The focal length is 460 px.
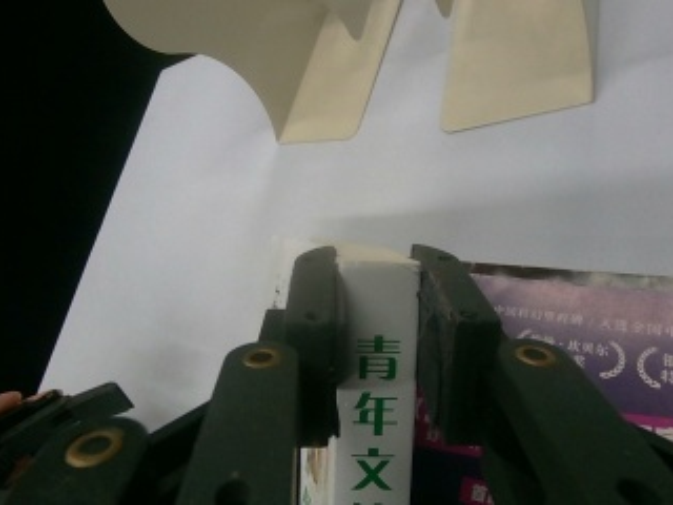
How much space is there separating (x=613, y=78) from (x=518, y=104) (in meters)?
0.046

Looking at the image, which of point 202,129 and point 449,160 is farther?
point 202,129

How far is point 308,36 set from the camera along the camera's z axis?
1.300 ft

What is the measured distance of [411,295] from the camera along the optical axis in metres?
0.093

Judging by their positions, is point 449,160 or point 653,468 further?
point 449,160

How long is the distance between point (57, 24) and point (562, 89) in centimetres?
144.1

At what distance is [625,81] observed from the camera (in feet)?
0.730

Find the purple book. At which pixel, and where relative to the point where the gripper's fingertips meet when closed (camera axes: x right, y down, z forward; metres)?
(623,348), offset (0.098, 0.029, 0.056)

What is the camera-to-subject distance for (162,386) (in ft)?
1.222

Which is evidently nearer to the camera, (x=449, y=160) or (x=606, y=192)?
(x=606, y=192)

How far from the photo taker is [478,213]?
0.813ft

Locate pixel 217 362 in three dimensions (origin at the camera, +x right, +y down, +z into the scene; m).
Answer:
(-0.089, 0.082, 0.339)

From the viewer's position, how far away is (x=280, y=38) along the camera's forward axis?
37.6 cm

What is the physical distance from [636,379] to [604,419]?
13.2 cm

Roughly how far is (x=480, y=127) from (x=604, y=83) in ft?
0.210

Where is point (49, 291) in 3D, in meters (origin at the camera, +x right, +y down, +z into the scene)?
(-0.741, 0.101, 1.165)

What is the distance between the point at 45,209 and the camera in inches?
46.46

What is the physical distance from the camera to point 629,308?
0.172 metres
